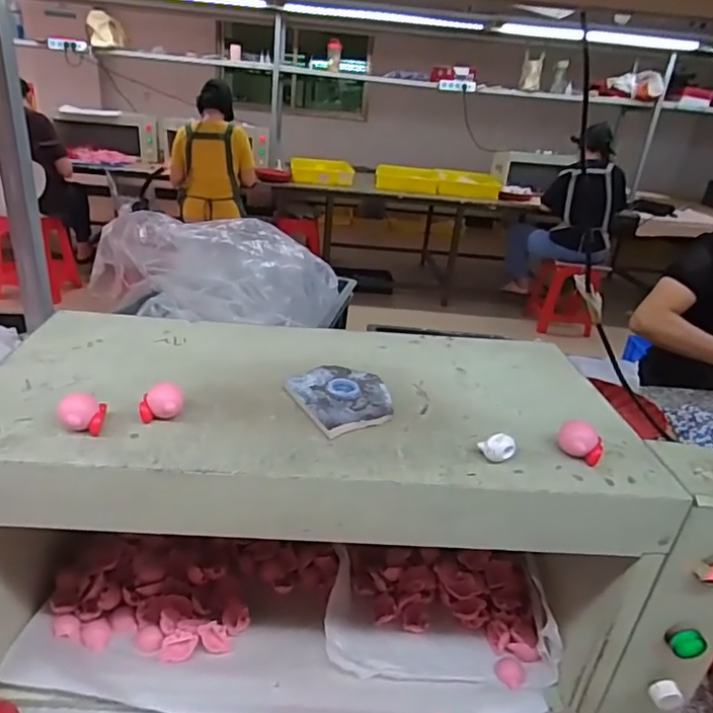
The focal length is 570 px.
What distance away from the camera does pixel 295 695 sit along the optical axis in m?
0.53

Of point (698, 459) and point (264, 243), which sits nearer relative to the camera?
point (698, 459)

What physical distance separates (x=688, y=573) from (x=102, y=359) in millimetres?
559

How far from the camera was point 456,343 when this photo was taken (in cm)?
67.8

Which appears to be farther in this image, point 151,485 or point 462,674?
point 462,674

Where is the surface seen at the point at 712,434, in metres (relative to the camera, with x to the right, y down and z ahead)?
(0.638, 0.143, 1.053)

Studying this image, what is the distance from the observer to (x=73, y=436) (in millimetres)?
423

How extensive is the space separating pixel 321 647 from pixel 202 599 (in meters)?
0.15

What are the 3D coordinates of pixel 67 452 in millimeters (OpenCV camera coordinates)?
(-215, 71, 407)

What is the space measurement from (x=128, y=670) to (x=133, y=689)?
0.02 meters

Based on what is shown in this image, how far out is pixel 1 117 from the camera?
696 mm

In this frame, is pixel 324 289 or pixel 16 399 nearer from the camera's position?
pixel 16 399

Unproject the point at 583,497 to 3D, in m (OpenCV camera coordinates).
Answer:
(0.172, 0.108, 0.438)

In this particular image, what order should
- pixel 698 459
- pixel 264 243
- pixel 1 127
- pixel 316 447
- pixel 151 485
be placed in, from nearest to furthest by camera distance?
pixel 151 485
pixel 316 447
pixel 698 459
pixel 1 127
pixel 264 243

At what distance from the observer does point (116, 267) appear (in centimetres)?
107.7

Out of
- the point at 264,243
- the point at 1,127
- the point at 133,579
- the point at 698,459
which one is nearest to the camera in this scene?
the point at 698,459

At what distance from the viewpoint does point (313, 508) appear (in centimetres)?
42.3

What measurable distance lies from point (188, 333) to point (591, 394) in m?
0.43

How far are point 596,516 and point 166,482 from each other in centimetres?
32.9

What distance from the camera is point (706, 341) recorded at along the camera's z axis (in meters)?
1.32

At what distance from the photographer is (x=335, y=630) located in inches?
23.50

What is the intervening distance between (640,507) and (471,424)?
0.14m

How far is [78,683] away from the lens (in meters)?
0.52
